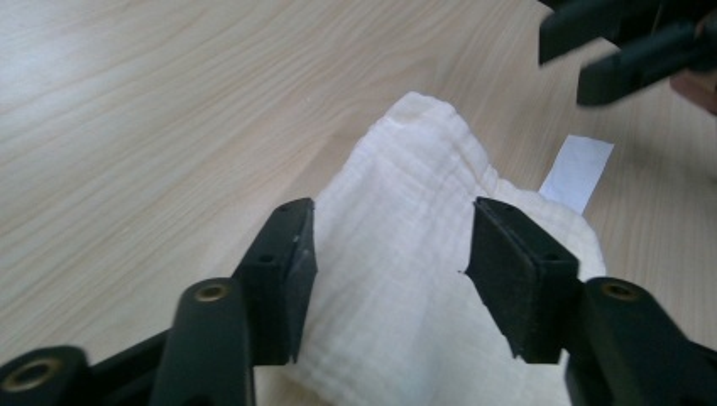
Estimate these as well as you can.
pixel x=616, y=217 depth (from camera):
9.2 inches
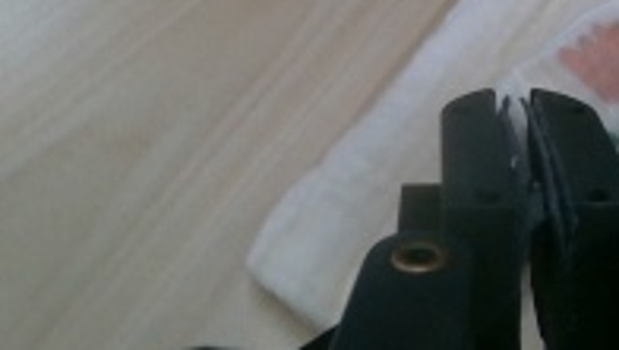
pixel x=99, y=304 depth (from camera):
7.3 inches
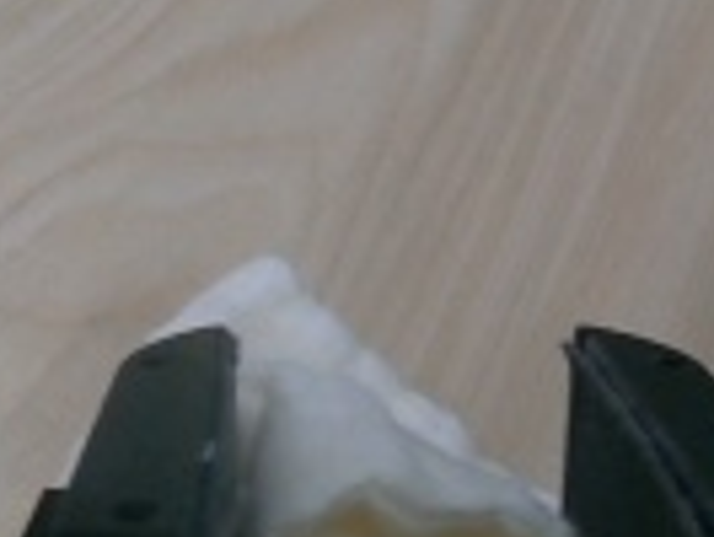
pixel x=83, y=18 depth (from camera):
7.2 inches
